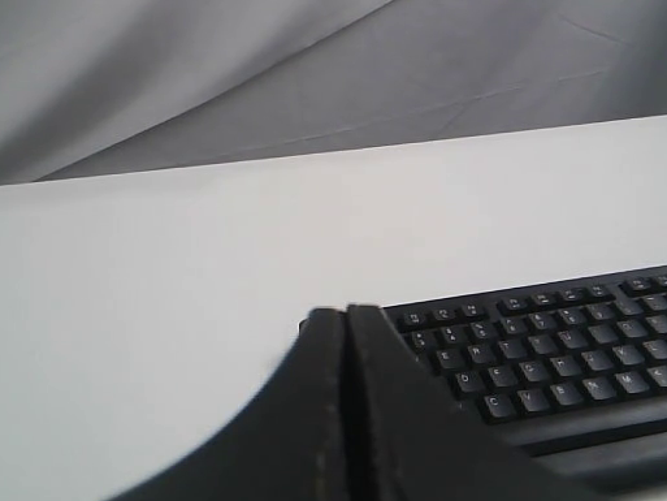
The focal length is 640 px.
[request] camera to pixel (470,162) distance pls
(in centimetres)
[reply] The camera is 61.2 centimetres from pixel (470,162).
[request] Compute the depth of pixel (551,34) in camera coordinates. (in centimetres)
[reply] The camera is 97.1 centimetres from pixel (551,34).
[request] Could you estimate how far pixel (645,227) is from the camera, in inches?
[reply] Roughly 20.3 inches.
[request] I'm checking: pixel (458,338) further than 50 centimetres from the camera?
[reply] no
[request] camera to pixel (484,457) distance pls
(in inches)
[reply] 2.7 inches.
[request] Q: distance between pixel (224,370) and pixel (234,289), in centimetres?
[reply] Somewhere around 8.1 centimetres.
